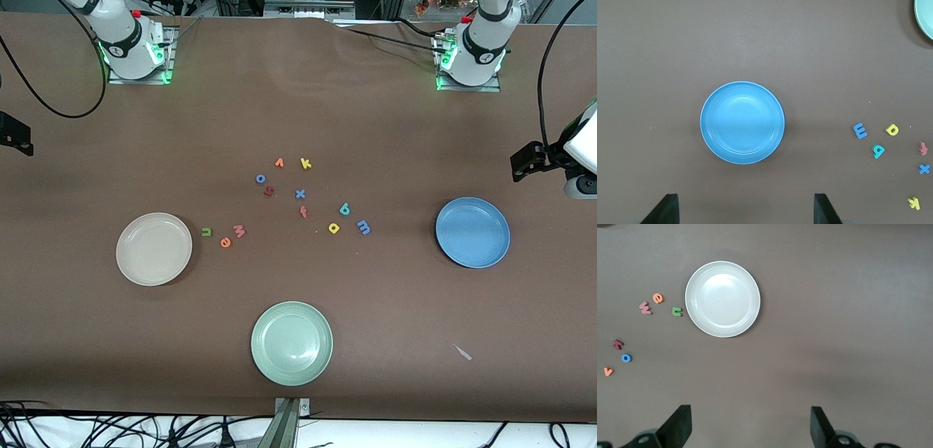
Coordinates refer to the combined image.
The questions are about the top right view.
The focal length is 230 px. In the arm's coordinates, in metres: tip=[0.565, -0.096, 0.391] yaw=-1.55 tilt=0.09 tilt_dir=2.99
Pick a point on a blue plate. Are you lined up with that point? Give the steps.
Blue plate: at (742, 123)
Spot straight below the gripper: (760, 109)
Offset right in the image ≈ -0.042 m
Offset up in the image ≈ -0.033 m
Image right, in the arm's axes = (cos(yaw), sin(yaw)) = (cos(-1.55), sin(-1.55)) = (0.021, -1.000)
Image up, in the arm's axes = (-sin(yaw), cos(yaw)) = (1.000, 0.021)
Move = offset right * image right + offset up * image up = -0.042 * (0.021, -1.000) + (-0.033) * (1.000, 0.021) = (-0.034, 0.041) m
New position = tip + move = (0.565, -0.096) + (-0.034, 0.041) = (0.531, -0.055) m
Distance to move = sqrt((-0.034)^2 + 0.041^2) = 0.053 m
Lined up (within 0.02 m)? 0.053 >= 0.02, so no
